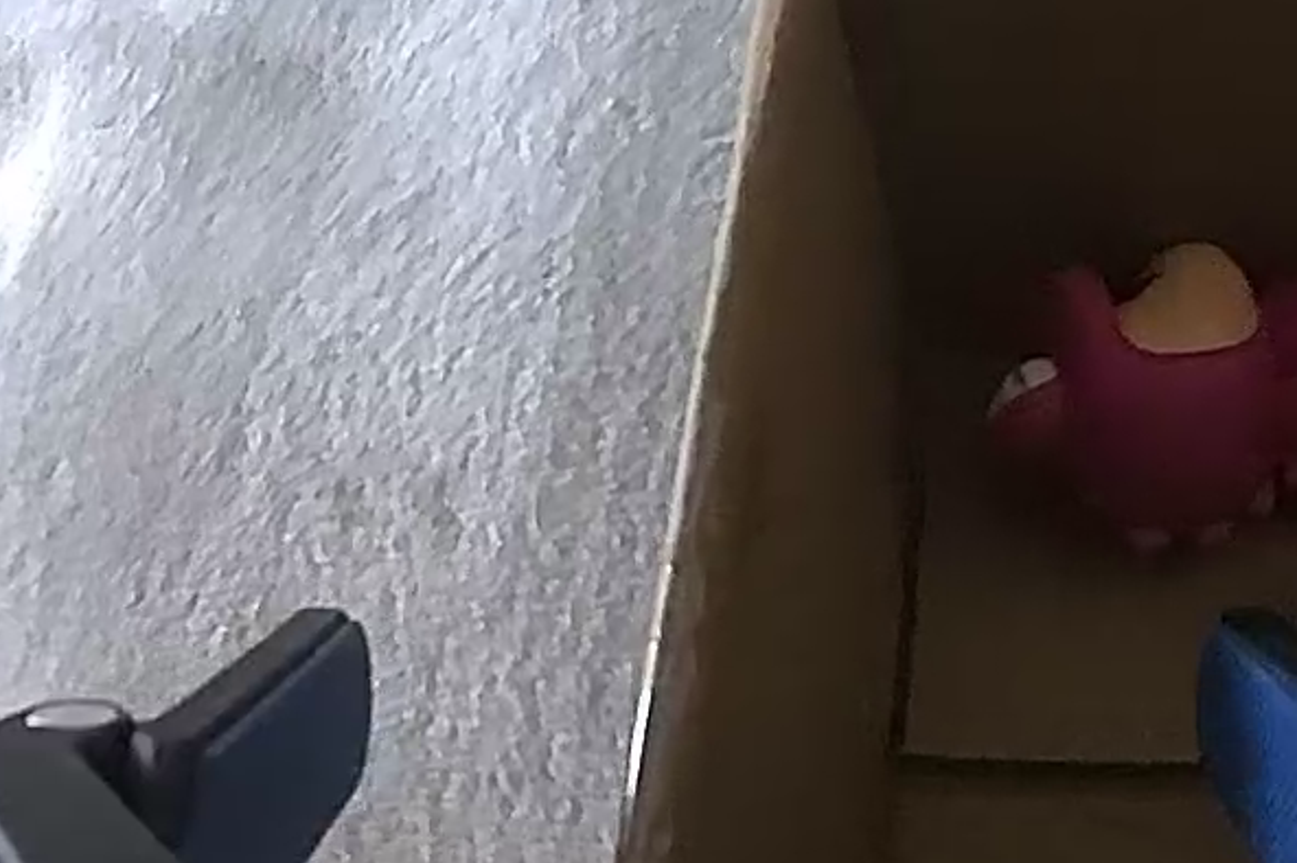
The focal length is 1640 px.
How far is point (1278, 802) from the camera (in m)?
0.115
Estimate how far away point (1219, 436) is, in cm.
20.8
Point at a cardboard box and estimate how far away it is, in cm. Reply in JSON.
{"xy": [921, 837], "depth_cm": 20.9}
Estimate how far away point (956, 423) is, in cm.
24.3
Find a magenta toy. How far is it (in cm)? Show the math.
Pixel: (1177, 404)
Opposite edges: (1197, 243), (1246, 515)
Span in the image = sqrt((1246 - 1197)**2 + (515 - 243)**2) = 276 px
Physical span ~ 3.8 cm
Depth = focal length * physical span / span in the image = 1640 * 3.8 / 276 = 22.6 cm
